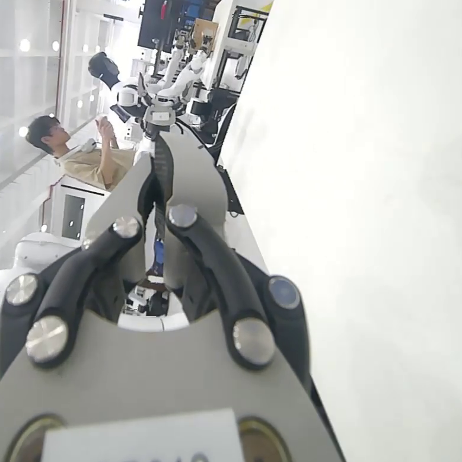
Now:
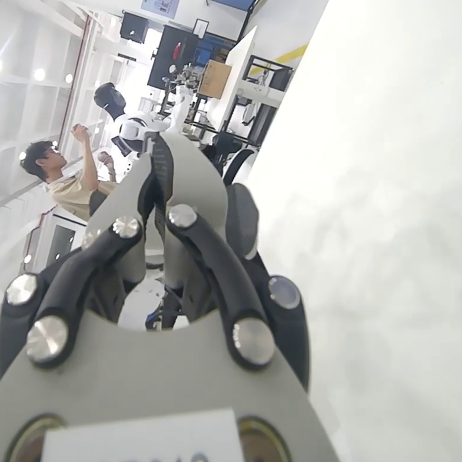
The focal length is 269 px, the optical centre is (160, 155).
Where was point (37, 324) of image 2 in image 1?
on the gripper
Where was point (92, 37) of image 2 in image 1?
out of view
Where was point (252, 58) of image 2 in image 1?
[239, 10]
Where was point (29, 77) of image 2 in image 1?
[15, 49]
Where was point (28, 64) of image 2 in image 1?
[11, 35]
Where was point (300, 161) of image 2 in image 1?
[264, 117]
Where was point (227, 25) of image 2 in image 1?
out of view
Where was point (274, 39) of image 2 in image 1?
out of view
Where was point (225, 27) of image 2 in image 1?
out of view
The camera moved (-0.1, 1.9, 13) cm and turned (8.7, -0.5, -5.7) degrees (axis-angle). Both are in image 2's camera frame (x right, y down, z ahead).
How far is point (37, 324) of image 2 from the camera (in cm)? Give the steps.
Same point in image 1: it moves with the camera, so can't triangulate
Depth by eye ≈ 6.0 cm
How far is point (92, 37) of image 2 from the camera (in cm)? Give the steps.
Same point in image 1: out of view, so can't triangulate
Depth by eye ≈ 509.4 cm
